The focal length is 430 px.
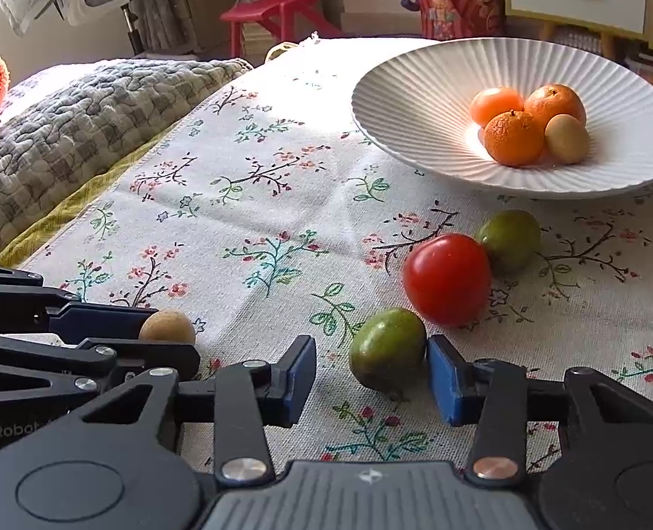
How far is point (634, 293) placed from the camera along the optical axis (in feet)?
0.514

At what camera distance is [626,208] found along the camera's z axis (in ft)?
0.639

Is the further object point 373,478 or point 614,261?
point 614,261

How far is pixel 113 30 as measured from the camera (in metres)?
1.544

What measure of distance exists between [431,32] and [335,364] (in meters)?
1.198

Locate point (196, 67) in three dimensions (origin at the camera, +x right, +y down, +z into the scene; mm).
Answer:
(-146, -212, 414)

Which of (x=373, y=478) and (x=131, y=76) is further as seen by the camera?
(x=131, y=76)

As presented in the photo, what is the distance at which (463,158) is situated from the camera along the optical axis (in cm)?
22.5

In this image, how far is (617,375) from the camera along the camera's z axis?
13.5 centimetres

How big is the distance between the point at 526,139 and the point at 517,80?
101 millimetres

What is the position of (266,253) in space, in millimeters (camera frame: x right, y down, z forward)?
(-32, -6, 224)

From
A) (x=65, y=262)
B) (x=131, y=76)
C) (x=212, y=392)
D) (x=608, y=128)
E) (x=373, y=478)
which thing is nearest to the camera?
(x=373, y=478)

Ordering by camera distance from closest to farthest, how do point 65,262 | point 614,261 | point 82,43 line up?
point 614,261, point 65,262, point 82,43

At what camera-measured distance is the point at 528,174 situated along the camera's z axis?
0.664 ft

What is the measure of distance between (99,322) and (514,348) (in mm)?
175

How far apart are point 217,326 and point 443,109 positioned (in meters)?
0.201

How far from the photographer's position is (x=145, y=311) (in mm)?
183

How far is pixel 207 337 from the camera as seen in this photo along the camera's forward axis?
0.191 m

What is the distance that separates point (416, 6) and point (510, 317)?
1.231 meters

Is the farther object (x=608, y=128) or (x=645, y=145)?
(x=608, y=128)

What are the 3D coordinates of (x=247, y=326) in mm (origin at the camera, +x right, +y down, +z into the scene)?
(-36, 28, 193)

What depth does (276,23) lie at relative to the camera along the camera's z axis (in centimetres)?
139.2

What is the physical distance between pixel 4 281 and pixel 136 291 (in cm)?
7.9
